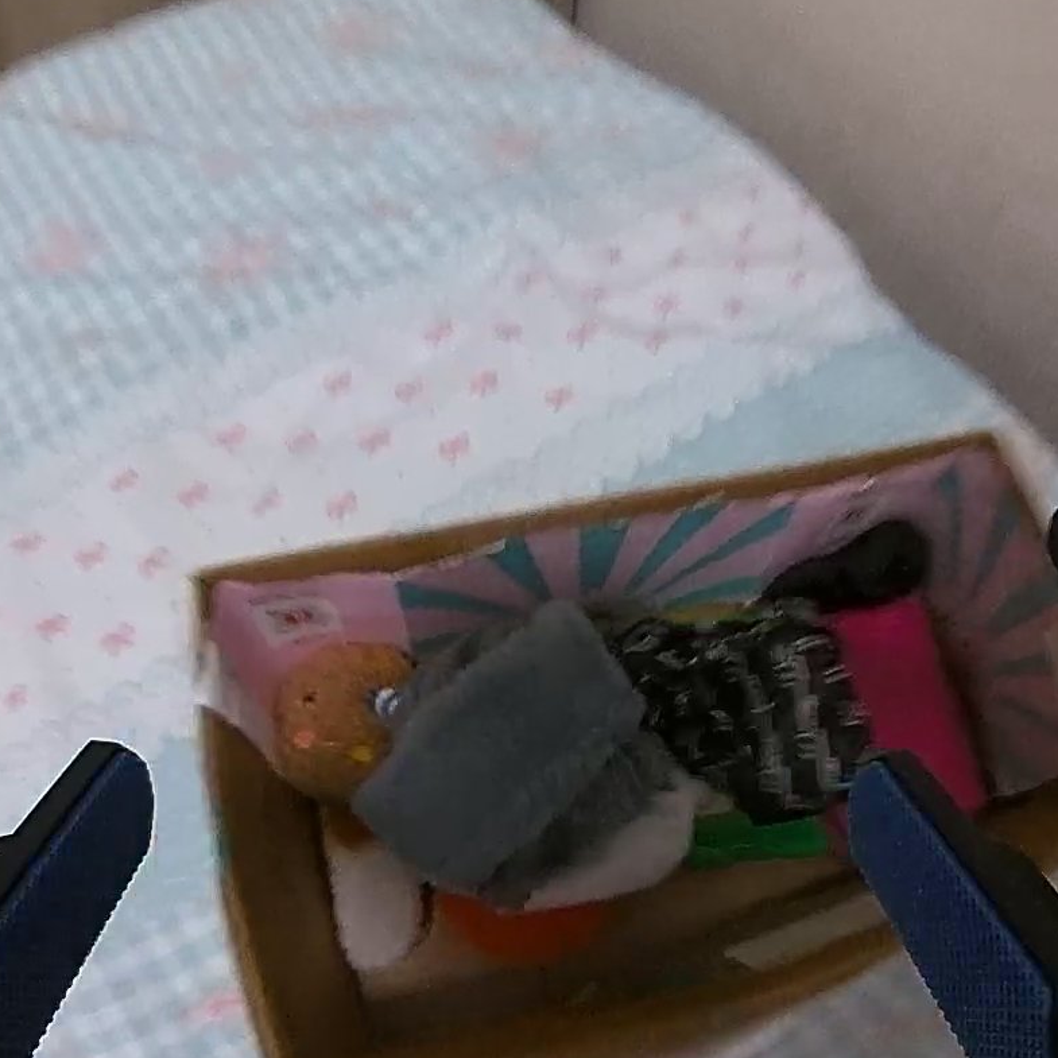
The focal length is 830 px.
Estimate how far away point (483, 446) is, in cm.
40.0
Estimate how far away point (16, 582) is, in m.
0.36
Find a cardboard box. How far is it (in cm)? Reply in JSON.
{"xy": [693, 960], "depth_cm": 28.8}
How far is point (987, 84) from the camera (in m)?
0.46
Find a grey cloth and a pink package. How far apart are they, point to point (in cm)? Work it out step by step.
Grey cloth: pixel (520, 759), depth ~ 25.1 cm
Pink package: pixel (888, 648), depth ~ 33.0 cm
Gap in the image plane ~ 16.3 cm
Depth gap = 33.0 - 25.1 = 7.9 cm
Straight-line distance = sqrt(gap in the image plane**2 + depth gap**2) = sqrt(16.3**2 + 7.9**2) = 18.1 cm
